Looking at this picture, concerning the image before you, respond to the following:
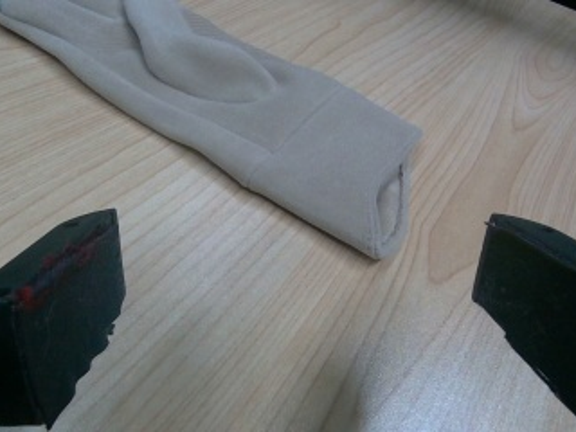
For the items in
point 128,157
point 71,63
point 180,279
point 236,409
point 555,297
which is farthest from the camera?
point 71,63

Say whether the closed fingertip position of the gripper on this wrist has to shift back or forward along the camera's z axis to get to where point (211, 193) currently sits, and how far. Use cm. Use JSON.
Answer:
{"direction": "forward", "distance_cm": 3.8}

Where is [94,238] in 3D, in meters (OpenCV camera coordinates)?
(-0.038, 0.004, 0.075)

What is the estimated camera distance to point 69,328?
6.7cm

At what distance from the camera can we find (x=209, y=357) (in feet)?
0.366

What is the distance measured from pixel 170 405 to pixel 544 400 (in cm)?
11.4

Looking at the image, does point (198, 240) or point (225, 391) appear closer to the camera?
point (225, 391)

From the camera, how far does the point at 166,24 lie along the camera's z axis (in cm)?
20.3

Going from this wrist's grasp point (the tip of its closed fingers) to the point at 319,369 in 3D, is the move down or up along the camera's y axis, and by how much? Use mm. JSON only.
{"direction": "down", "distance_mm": 39}

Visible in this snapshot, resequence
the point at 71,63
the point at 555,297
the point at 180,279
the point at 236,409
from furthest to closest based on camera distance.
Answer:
the point at 71,63 > the point at 180,279 > the point at 236,409 > the point at 555,297

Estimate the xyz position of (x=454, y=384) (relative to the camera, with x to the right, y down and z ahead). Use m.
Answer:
(0.051, 0.052, 0.123)

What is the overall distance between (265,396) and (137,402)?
0.113 ft

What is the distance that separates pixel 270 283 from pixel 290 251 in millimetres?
16

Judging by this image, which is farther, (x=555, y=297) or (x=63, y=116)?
(x=63, y=116)

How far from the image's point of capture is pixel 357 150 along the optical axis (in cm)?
18.5

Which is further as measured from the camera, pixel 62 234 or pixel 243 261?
pixel 243 261

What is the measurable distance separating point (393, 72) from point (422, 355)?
17.4 centimetres

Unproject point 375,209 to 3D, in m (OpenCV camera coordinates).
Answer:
(0.035, -0.003, 0.160)

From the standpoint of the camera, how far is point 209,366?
0.360ft

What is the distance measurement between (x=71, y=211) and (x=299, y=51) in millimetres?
163

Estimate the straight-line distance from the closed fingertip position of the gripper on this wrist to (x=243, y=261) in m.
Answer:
0.030

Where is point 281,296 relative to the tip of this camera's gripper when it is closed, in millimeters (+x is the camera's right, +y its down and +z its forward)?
(-5, 20, 16)

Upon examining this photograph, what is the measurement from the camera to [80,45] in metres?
0.189

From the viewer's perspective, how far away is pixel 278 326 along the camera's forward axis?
0.122 metres

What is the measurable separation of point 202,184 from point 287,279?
0.170ft

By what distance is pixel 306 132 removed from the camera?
186 mm

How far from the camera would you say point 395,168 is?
183 millimetres
